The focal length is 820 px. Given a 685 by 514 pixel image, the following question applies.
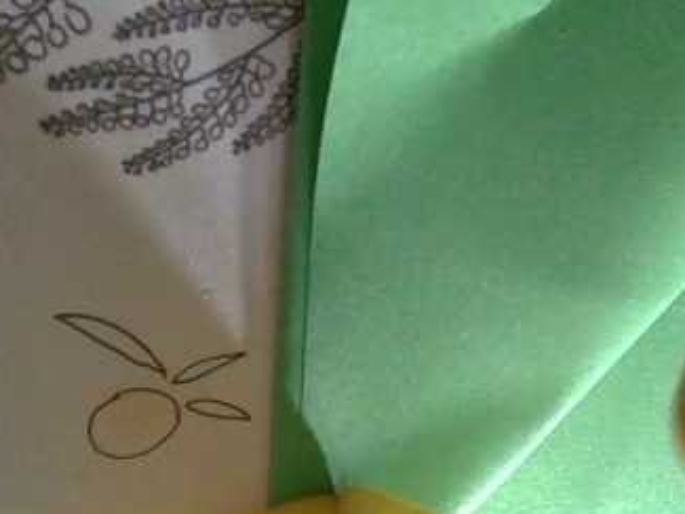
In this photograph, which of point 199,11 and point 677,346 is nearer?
point 199,11

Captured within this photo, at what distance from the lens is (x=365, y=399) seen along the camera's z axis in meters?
0.087

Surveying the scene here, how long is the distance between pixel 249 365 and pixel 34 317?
0.021 meters

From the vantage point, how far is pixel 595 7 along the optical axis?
78 millimetres

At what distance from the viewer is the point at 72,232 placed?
2.65 inches

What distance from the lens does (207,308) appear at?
0.076 meters

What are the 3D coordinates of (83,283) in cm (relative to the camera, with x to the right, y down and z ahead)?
(-2.2, 0.2, 6.9)

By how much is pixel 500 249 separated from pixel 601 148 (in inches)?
0.58

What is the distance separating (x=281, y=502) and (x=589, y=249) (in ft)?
0.141

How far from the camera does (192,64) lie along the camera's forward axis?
6.6cm

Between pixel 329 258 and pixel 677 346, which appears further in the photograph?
pixel 677 346

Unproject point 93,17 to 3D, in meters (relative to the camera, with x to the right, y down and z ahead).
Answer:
(-0.019, -0.018, 0.061)

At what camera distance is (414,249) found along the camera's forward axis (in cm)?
8.1

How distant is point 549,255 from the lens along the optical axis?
0.288 feet

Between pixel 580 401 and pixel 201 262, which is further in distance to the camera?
pixel 580 401

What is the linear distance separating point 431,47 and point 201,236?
2.6 cm

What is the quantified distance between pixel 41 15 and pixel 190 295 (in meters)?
0.027

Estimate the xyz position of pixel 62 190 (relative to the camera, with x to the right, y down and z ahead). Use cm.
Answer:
(-2.3, -0.5, 6.5)

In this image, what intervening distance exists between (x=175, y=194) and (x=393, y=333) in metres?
0.027

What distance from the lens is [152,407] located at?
7.8 centimetres

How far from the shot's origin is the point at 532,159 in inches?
3.20
